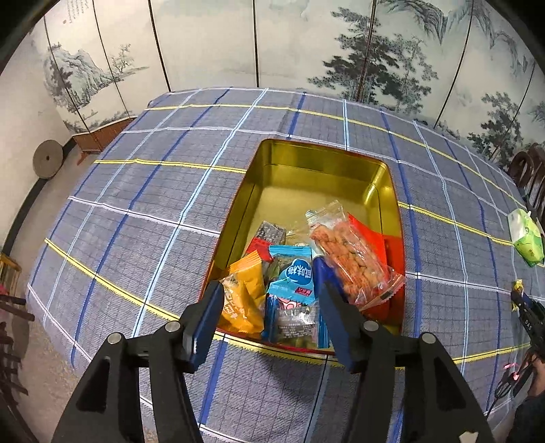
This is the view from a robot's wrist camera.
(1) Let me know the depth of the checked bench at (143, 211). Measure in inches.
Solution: 10.3 in
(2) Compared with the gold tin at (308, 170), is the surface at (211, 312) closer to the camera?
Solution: Yep
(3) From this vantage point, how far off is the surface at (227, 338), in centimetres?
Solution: 18.3 cm
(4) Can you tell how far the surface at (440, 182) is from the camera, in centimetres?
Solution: 29.4 cm
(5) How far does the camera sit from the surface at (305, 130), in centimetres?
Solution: 35.3 cm
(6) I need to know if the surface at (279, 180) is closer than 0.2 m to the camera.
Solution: Nope
